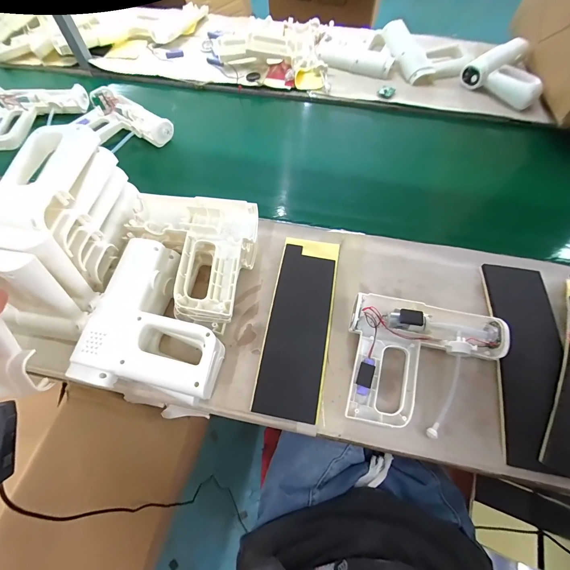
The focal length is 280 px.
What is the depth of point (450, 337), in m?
0.38
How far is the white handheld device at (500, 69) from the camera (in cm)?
68.7
